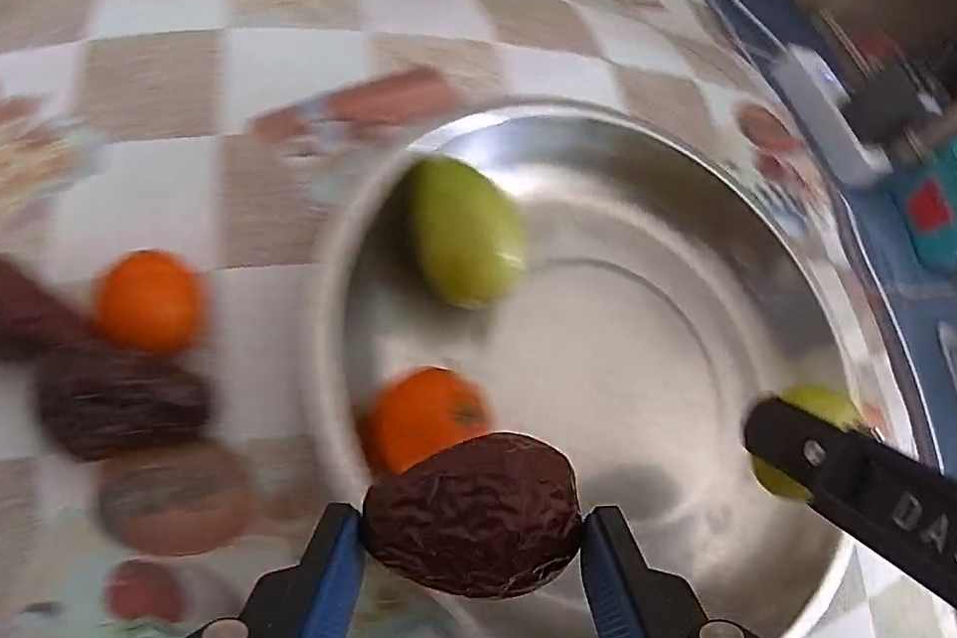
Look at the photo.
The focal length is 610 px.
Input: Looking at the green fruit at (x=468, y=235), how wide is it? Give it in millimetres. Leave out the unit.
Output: 37
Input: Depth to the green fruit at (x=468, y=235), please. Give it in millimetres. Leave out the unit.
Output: 195
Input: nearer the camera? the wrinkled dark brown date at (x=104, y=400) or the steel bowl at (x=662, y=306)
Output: wrinkled dark brown date
